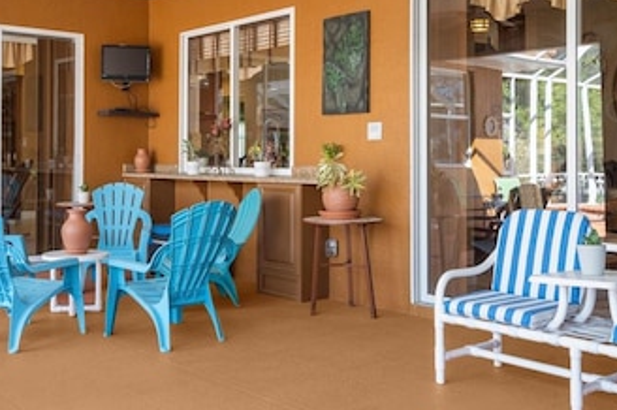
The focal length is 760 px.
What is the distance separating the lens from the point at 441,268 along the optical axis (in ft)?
19.1

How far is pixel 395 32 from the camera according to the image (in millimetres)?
5795

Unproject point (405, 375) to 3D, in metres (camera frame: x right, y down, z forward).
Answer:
(0.51, 0.90, 4.22)

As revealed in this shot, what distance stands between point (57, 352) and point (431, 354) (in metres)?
2.20

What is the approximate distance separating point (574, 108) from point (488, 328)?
1.76m

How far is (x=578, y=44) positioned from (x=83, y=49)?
4912 millimetres

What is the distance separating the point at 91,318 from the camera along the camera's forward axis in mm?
5342

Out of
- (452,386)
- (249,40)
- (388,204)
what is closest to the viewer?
(452,386)

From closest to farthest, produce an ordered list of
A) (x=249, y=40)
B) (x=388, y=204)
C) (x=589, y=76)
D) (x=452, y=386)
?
(x=452, y=386) < (x=589, y=76) < (x=388, y=204) < (x=249, y=40)

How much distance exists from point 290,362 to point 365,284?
179 cm

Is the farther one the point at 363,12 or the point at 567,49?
the point at 363,12

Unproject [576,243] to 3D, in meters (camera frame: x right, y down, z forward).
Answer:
(1.38, 0.19, 4.14)

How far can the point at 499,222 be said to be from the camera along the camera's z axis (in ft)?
18.1

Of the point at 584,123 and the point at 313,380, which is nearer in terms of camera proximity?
the point at 313,380

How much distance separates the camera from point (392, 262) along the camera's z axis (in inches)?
234

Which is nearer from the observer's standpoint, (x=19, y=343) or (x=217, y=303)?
(x=19, y=343)

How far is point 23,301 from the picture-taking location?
14.4 feet

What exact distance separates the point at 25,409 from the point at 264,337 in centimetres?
182

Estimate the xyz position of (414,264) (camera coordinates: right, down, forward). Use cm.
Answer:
(78, 43, 581)

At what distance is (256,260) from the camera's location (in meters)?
6.69

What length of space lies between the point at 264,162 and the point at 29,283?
103 inches

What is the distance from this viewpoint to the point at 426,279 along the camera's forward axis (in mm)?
5814

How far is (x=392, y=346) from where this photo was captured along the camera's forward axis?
483cm
